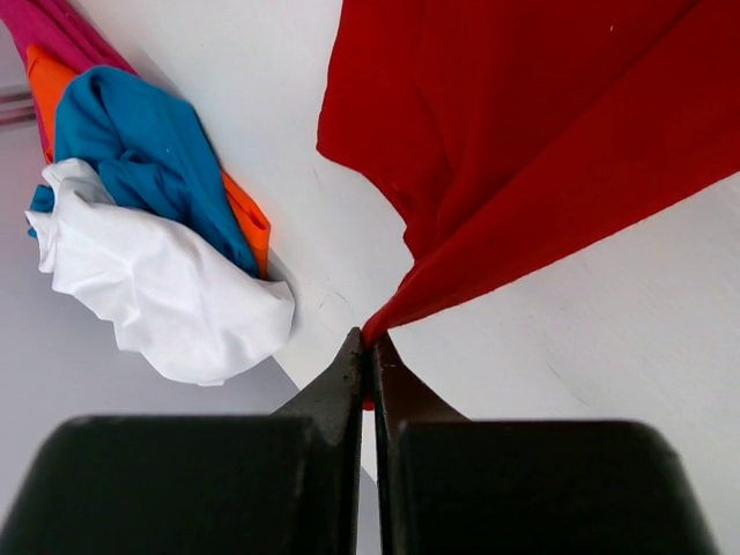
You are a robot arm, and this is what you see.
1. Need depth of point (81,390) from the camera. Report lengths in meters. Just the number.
0.40
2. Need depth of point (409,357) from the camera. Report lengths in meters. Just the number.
0.30
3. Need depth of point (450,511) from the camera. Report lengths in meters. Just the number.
0.03
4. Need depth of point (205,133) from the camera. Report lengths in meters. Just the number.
0.33
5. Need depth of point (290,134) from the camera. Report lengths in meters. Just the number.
0.28
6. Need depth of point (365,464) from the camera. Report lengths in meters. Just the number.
0.06
